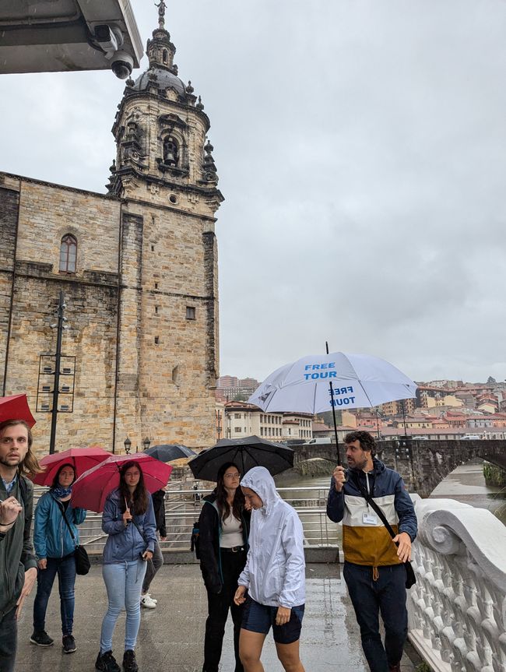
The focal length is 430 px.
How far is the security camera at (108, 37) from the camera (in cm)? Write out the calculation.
Edges: (94, 39), (123, 39)
Physical size: about 15.0 cm
Size in pixels = 123 - 94 = 29 px
Depth = focal length * physical size / size in pixels = 430 * 15.0 / 29 = 222.4 cm
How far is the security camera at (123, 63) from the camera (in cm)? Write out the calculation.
Edges: (122, 50), (122, 80)
Physical size: about 16.5 cm
Size in pixels = 80 - 50 = 30 px
Depth = focal length * physical size / size in pixels = 430 * 16.5 / 30 = 236.5 cm
